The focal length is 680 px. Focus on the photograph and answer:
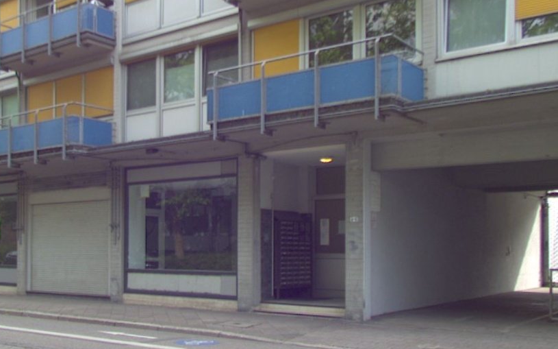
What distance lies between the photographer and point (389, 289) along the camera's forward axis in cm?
1423

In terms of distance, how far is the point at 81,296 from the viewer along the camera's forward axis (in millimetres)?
17470

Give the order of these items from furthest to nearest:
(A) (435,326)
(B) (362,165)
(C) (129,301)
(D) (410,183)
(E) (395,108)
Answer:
(C) (129,301) > (D) (410,183) > (B) (362,165) > (A) (435,326) > (E) (395,108)

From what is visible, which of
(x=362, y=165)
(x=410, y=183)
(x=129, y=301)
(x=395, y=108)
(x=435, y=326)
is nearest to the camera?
(x=395, y=108)

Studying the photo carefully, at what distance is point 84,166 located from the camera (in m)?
17.7

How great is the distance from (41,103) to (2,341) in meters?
9.92

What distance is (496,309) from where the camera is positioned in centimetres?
1567

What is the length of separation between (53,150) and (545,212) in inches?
670

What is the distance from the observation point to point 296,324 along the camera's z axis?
1292cm

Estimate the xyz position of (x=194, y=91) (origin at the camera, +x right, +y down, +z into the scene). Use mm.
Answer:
(-1969, -1848, 15849)

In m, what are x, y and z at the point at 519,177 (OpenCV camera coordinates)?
(5.51, 0.10, 16.98)

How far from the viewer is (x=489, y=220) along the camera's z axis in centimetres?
1994

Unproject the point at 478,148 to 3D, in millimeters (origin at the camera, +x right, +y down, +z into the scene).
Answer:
(3463, -415, 12806)

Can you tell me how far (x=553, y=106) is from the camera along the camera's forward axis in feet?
38.3

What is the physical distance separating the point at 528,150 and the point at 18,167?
12.1 m

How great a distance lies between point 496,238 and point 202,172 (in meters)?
9.35

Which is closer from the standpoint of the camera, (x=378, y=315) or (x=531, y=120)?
(x=531, y=120)

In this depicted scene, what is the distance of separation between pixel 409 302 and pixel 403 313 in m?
0.57

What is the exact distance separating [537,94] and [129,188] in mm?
9805

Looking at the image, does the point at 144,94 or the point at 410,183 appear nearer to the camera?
the point at 410,183

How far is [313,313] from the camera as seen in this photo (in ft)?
45.8

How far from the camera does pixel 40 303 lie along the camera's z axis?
17235mm

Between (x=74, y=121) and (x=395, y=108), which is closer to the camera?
(x=395, y=108)
